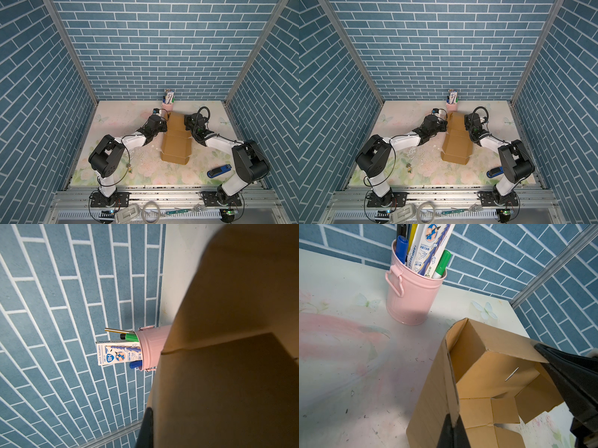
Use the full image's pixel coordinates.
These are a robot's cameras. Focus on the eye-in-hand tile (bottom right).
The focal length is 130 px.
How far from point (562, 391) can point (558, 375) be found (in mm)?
16

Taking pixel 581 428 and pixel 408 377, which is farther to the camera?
pixel 408 377

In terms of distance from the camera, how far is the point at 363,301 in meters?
0.27

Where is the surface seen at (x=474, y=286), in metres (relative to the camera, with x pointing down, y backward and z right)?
(-0.182, -0.518, 0.105)

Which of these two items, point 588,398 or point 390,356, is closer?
point 588,398

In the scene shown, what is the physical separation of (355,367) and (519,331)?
0.57 m

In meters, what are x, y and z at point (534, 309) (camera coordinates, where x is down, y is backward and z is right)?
(-0.120, -0.610, 0.419)

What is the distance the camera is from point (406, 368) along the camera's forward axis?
23.6 centimetres

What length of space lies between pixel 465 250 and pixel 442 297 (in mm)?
142

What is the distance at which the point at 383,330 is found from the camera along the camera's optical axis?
259 mm

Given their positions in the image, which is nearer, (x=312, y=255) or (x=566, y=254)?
(x=312, y=255)

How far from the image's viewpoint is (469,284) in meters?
0.50

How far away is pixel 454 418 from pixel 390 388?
6.72 inches

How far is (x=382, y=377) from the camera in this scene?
211 mm

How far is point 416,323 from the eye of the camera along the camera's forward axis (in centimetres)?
29.3

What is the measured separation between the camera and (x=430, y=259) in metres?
0.23

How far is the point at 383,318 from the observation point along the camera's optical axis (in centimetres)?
27.2
